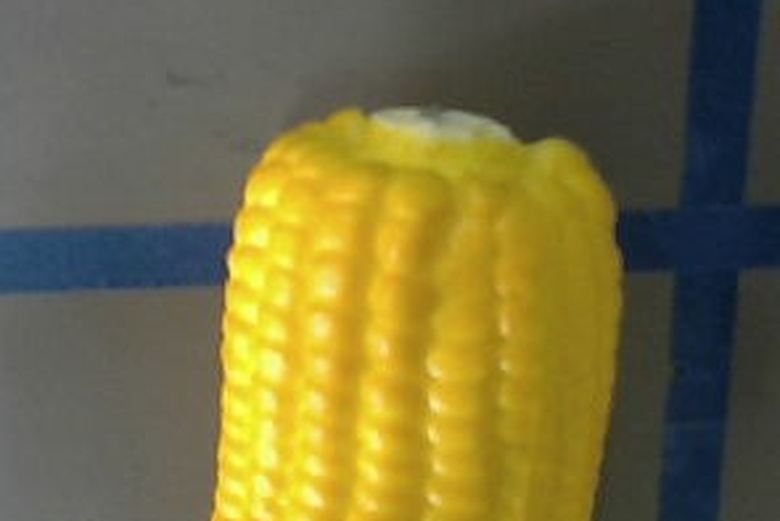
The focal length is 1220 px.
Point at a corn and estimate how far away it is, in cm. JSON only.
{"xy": [421, 292], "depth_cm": 14.0}
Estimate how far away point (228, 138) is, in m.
0.18
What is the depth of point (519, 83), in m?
0.18
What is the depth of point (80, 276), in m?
0.18
